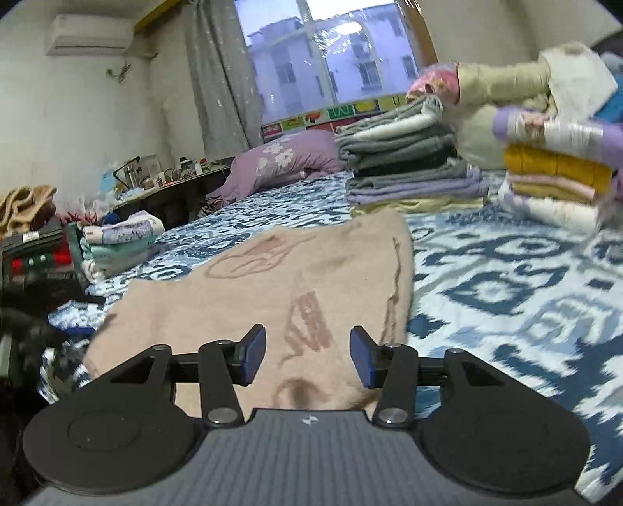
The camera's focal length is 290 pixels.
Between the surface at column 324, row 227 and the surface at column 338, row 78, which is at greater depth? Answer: Of the surface at column 324, row 227 and the surface at column 338, row 78, the one with the larger depth is the surface at column 338, row 78.
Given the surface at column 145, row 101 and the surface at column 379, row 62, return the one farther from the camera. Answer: Between the surface at column 379, row 62 and the surface at column 145, row 101, the one that lies farther from the camera is the surface at column 145, row 101.
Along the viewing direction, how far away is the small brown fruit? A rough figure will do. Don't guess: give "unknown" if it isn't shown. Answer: unknown
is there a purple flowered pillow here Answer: Yes
